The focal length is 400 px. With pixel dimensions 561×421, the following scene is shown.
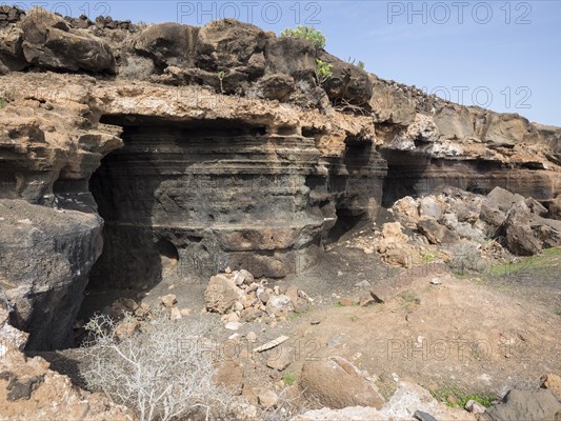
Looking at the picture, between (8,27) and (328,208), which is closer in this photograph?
(8,27)

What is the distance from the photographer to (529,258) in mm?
10892

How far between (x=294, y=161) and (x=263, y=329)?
3199mm

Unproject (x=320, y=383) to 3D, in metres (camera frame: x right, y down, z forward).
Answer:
(0.44, 1.89, 4.43)

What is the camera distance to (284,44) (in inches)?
317

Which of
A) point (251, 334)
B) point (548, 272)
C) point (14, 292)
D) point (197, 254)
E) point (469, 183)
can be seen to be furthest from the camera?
point (469, 183)

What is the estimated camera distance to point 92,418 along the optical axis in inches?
110

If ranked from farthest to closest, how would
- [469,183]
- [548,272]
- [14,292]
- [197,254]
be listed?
1. [469,183]
2. [548,272]
3. [197,254]
4. [14,292]

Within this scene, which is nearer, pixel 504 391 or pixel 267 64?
pixel 504 391

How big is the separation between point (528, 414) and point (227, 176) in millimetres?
5631

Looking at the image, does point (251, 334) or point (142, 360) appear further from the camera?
point (251, 334)

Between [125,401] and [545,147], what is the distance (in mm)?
19473

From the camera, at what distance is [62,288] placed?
433cm

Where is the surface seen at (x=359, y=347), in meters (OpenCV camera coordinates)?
(1.09, 1.90, 5.59)

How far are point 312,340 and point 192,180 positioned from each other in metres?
3.65

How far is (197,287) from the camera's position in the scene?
7.43m

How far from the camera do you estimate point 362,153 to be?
1121cm

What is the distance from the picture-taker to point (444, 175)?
1552 centimetres

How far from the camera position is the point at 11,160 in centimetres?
447

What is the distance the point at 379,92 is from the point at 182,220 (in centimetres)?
690

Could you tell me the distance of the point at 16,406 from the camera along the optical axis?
2.71 metres

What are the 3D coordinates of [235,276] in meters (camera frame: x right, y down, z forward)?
(-0.83, 1.21, 7.42)

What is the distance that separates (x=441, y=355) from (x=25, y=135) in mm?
5757
